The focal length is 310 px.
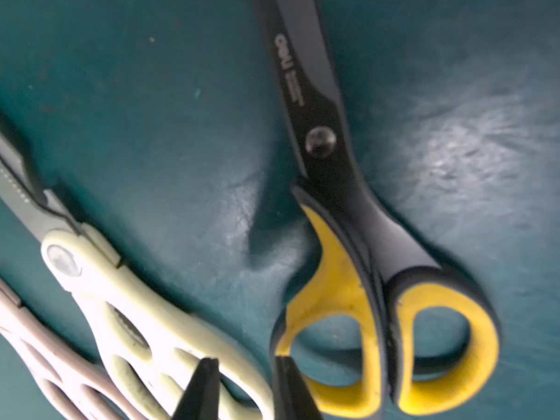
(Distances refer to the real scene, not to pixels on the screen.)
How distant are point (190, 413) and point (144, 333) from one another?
0.055 meters

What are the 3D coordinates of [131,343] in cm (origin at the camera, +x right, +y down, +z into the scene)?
(-6.5, 5.5, 12.9)

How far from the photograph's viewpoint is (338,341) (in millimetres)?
119

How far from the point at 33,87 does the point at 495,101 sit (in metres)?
0.125

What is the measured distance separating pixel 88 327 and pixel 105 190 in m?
0.082

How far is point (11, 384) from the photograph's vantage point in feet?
0.637

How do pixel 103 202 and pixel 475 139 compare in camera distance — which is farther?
pixel 103 202

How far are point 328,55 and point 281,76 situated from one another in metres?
0.011

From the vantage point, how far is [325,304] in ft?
0.299

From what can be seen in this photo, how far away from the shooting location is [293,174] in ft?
0.294

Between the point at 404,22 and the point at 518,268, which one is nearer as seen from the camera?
the point at 404,22

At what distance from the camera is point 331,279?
0.090 m

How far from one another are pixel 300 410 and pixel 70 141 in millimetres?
101

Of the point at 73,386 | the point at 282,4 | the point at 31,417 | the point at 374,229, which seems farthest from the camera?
the point at 31,417

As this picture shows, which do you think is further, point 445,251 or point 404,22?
point 445,251

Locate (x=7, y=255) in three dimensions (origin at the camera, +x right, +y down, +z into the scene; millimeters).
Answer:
(-128, 20, 128)

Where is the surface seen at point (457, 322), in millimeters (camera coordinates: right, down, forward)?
(53, 32, 106)

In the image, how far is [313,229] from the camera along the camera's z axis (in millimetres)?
98

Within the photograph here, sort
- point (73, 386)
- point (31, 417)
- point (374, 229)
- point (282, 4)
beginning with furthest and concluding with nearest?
point (31, 417) > point (73, 386) > point (374, 229) > point (282, 4)

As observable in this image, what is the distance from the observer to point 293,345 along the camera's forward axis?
0.124 metres

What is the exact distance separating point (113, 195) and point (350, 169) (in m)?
0.079

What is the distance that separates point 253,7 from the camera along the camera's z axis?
7.1cm

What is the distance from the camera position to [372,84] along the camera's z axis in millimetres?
76
